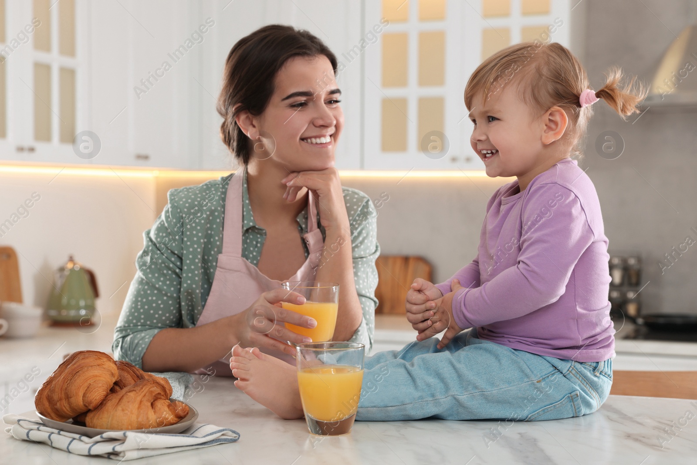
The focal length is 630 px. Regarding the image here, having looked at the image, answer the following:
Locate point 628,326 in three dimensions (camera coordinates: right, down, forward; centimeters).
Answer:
(113, 38, 257)

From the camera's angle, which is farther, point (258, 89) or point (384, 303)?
point (384, 303)

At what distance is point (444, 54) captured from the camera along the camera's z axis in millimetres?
2744

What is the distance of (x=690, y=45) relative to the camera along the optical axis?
2488 mm

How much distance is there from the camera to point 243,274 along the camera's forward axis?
135 cm

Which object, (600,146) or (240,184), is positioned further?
(600,146)

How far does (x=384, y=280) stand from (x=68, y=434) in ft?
7.78

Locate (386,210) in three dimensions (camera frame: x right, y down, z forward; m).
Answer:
(0.19, -0.11, 3.15)

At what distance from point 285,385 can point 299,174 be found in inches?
25.1

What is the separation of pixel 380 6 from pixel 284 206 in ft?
5.24

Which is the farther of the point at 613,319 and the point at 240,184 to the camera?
the point at 613,319

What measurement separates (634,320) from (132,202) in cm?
236

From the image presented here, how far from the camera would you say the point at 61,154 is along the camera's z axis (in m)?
2.29

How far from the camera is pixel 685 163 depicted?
2.76 meters

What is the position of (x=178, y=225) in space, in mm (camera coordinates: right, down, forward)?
(-363, -14, 1356)

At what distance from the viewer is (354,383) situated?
30.4 inches

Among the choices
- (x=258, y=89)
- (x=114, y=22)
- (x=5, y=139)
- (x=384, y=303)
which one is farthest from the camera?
(x=384, y=303)

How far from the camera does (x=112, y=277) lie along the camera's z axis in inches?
118

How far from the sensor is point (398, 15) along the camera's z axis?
110 inches

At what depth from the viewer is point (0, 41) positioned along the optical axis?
206 centimetres

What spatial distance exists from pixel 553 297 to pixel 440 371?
19 cm

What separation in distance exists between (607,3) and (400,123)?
3.49ft

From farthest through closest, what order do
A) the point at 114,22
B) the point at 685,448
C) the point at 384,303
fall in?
the point at 384,303, the point at 114,22, the point at 685,448
